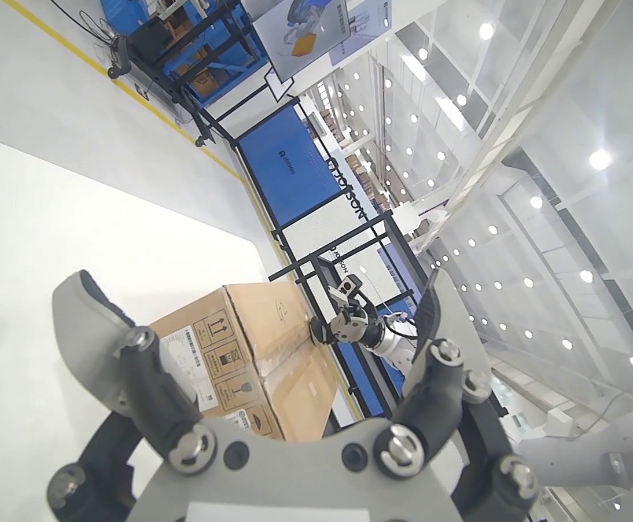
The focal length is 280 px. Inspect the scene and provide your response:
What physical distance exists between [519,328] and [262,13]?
259.85 inches

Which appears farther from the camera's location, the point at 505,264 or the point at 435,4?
the point at 505,264

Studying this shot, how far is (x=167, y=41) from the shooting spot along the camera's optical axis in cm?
198.3

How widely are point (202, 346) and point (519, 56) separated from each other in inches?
205.41

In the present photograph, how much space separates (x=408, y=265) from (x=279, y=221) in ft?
8.676

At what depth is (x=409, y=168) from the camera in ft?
19.041

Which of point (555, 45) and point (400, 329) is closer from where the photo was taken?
point (400, 329)

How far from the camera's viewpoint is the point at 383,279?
3209 millimetres

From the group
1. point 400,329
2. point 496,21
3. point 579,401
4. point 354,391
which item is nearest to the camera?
point 400,329

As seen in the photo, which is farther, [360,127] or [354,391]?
[360,127]

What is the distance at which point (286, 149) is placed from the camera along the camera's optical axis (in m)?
3.620

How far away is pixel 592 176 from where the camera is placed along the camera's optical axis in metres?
3.678

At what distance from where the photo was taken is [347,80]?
17.520ft

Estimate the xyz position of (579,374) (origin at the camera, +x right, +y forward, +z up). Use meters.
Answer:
(4.554, 4.755, -1.960)

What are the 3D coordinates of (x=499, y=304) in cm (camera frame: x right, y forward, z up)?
(374.8, 580.8, -89.3)

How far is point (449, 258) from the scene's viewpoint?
6.095 m

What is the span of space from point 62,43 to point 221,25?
4.331ft

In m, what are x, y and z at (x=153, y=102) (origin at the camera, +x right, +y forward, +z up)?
(-1.382, 2.198, 1.346)

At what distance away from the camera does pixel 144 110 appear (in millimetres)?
2010

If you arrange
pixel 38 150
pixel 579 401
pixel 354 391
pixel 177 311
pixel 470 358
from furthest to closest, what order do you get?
pixel 579 401 > pixel 354 391 > pixel 38 150 > pixel 177 311 > pixel 470 358

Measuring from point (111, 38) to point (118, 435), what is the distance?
10.098ft

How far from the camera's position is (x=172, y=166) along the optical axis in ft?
6.594

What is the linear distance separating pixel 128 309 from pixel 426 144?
6115 millimetres
